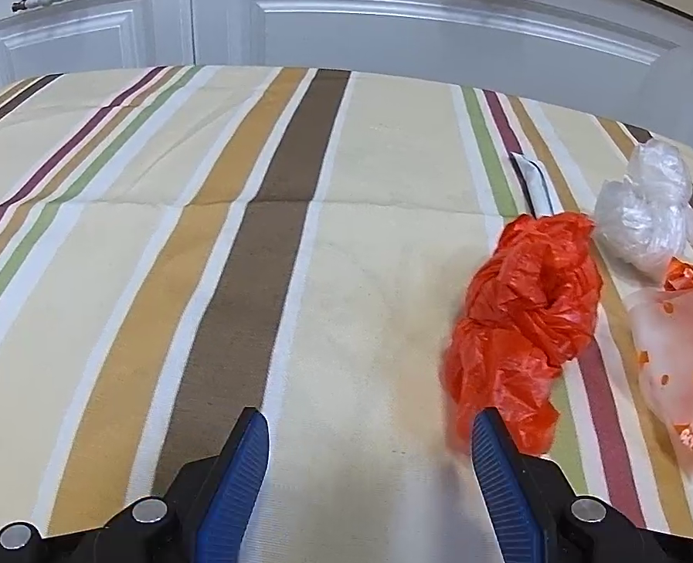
**Work out how far the spot at 371,128 is from the red plastic bag at 525,320.**
0.205 metres

**What's the as-the-crow-flies distance from the spot at 549,483 to the spot at 349,16?**
0.601 metres

**Order the red plastic bag at 525,320 and the spot at 127,279 by distance to the camera: which is closest?**
the red plastic bag at 525,320

**Which is further off, the spot at 549,483 or the spot at 349,16?**
the spot at 349,16

**Quick one: depth of the spot at 386,116?**
0.322 metres

**How far from the camera would you say the spot at 679,4 is?**
0.486 metres

**What's the distance to the spot at 371,128 from the camera position?**
0.305 metres

**Distance of the spot at 195,118 from the lens?**
0.311 metres

